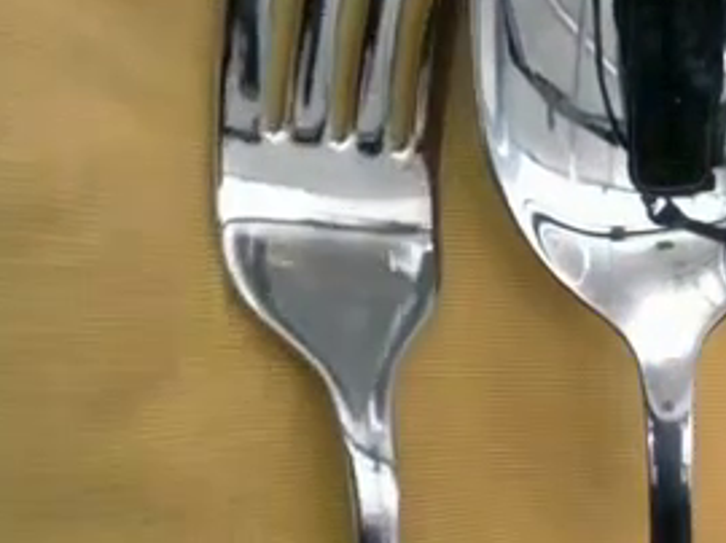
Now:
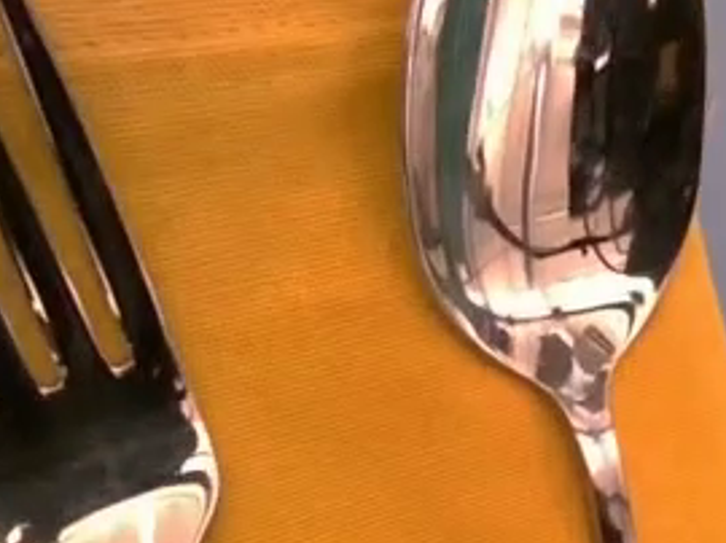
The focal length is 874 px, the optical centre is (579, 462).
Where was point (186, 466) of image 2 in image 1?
[415, 266]
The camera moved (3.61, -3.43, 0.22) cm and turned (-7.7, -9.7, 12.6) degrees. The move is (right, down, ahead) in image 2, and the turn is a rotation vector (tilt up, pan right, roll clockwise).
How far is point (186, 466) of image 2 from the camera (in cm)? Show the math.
In image 1: (415, 266)
Lens distortion: small
Corrected for the turn = (415, 266) rotated by (7.7, 9.7, -12.6) degrees = (508, 170)
Shift in x = 508 − 186 = 322 px
Pixels from centre = 508 − 579 = -71 px
Depth = (focal length × move right − pixels from centre × move ahead) ÷ shift = (874 × 3.61 − (-71) × 0.22) ÷ 322 = (3155.14 − (-15.62)) ÷ 322 = 3170.76 ÷ 322 = 9.8 cm
